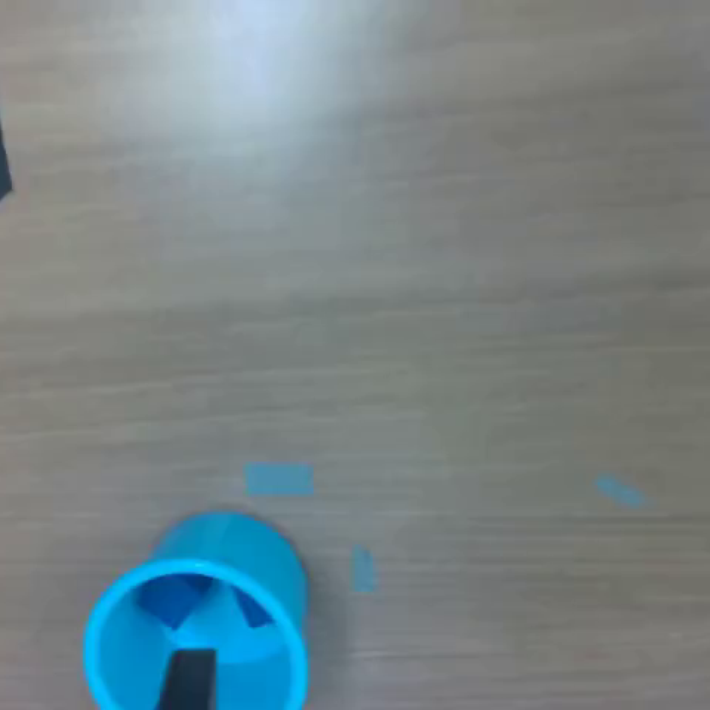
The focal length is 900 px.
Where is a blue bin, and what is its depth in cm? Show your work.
Position in the image: (238, 585)
Opposite edges: (93, 610), (305, 610)
Apparent size = 305 - 93 = 212 px
Physical size ~ 9.2 cm
Depth = focal length * physical size / apparent size = 900 * 9.2 / 212 = 39.1 cm
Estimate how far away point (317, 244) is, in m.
0.413
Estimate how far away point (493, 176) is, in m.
0.395
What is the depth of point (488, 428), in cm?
42.6
